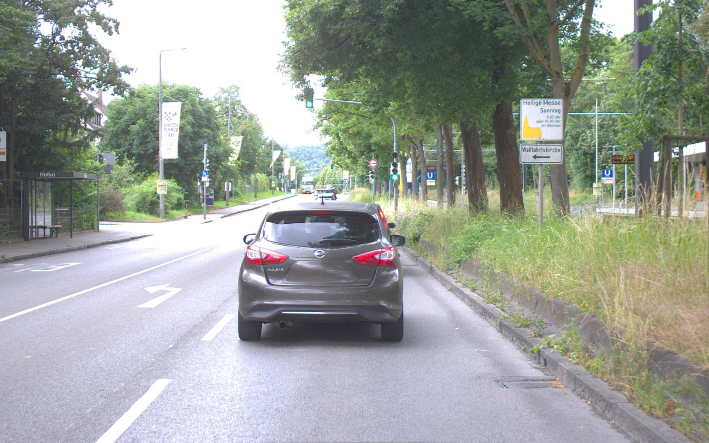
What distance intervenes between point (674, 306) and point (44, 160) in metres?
41.5

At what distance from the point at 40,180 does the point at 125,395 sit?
35884 mm

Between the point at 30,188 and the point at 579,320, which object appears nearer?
the point at 579,320

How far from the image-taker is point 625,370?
29.7 feet

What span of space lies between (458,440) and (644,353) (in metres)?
1.77

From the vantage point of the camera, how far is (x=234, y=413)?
9.04m

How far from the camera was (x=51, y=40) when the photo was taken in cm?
4212

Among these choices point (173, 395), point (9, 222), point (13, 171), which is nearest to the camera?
point (173, 395)

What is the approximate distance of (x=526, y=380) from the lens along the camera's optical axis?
10.8 m

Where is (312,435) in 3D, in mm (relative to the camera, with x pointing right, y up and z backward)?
(-256, -1403, -8187)

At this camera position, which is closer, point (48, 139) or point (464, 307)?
point (464, 307)

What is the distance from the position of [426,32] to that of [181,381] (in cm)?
2533

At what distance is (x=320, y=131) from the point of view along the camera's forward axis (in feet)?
220

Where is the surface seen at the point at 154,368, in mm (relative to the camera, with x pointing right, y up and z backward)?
(-1797, -1366, -11518)

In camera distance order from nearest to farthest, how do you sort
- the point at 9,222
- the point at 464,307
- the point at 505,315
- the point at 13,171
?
the point at 505,315, the point at 464,307, the point at 9,222, the point at 13,171

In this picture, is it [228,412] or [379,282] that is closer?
[228,412]

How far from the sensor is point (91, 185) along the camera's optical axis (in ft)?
170

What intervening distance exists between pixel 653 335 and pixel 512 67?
21458 mm

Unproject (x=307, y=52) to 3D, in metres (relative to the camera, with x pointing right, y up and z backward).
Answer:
(-1.12, 4.15, -32.10)

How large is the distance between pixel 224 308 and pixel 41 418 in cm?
894

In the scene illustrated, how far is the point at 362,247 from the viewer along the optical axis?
12781 millimetres

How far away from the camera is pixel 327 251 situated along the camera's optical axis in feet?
41.7

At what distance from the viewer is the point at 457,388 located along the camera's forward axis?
1028 centimetres
